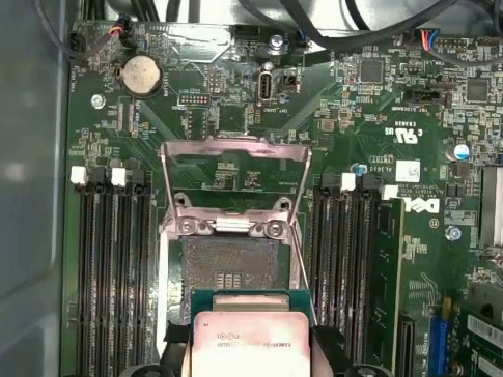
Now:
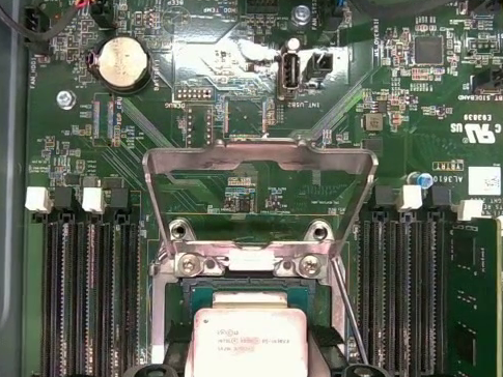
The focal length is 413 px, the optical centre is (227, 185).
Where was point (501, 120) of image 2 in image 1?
[422, 126]
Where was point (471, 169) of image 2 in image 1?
[398, 162]
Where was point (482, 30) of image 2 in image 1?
[413, 58]
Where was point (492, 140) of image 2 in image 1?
[415, 141]
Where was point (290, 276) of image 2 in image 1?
[261, 236]
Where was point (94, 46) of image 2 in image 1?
[120, 61]
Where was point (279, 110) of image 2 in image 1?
[257, 114]
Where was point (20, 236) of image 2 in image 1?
[62, 202]
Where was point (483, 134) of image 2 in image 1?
[409, 136]
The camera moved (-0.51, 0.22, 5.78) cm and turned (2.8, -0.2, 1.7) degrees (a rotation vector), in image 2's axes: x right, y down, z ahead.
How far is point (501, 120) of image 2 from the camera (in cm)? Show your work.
In image 1: (422, 126)
Lens distortion: small
Corrected for the turn = (422, 126) rotated by (-2.8, 0.2, -1.7) degrees = (421, 141)
Parallax in x = 421 − 501 = -80 px
Pixels from centre = 421 − 227 = 194 px
Depth = (focal length × move right − pixels from centre × move ahead) / parallax = (413 × (-0.51) − 194 × 5.78) / (-80) = (-210.63 − 1121.32) / (-80) = -1331.95 / (-80) = 16.6 cm
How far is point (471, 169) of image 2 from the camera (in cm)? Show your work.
In image 1: (398, 162)
Lens distortion: small
Corrected for the turn = (398, 162) rotated by (-2.8, 0.2, -1.7) degrees = (399, 177)
Parallax in x = 399 − 471 = -72 px
Pixels from centre = 399 − 227 = 172 px
Depth = (focal length × move right − pixels from centre × move ahead) / parallax = (413 × (-0.51) − 172 × 5.78) / (-72) = (-210.63 − 994.16) / (-72) = -1204.79 / (-72) = 16.7 cm
